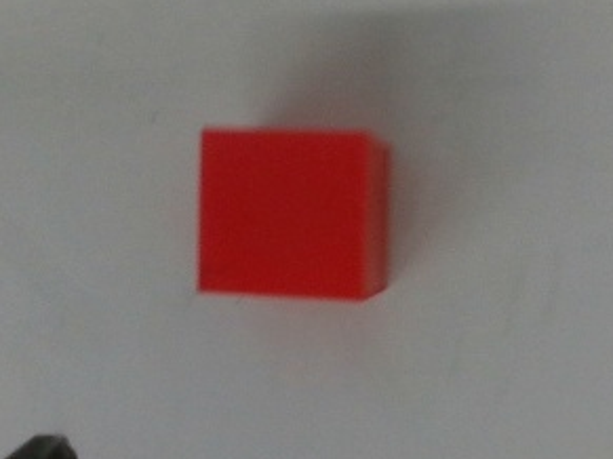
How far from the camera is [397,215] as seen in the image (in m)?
0.315

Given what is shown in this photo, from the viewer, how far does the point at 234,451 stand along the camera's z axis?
328 millimetres

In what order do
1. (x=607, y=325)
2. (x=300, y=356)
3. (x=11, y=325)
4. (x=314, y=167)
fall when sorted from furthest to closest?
(x=11, y=325)
(x=300, y=356)
(x=607, y=325)
(x=314, y=167)

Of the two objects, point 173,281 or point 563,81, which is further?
point 173,281

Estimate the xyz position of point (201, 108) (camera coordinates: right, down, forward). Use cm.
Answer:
(-3.6, -4.2, 33.1)

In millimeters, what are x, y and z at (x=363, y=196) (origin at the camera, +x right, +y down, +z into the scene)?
(15, -9, 259)

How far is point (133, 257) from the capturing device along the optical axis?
336mm

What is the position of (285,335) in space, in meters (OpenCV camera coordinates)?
(-0.007, 0.036, 0.323)

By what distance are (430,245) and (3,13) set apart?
17.4 cm

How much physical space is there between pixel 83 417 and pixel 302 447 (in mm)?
80

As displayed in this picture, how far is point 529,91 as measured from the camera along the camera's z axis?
306mm

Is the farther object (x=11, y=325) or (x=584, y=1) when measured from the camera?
(x=11, y=325)

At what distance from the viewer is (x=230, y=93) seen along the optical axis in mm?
329

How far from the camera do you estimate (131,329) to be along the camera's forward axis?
33.6 cm

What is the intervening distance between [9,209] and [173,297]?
0.070 m

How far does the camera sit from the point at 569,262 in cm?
30.3

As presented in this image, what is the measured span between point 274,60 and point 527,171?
0.304ft

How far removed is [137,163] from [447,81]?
4.36 inches

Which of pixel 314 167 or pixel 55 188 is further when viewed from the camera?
pixel 55 188

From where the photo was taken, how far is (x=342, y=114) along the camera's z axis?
12.60 inches

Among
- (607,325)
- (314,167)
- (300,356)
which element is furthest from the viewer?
(300,356)

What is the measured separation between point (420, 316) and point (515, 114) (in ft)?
0.238

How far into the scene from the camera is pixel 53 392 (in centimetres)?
34.2
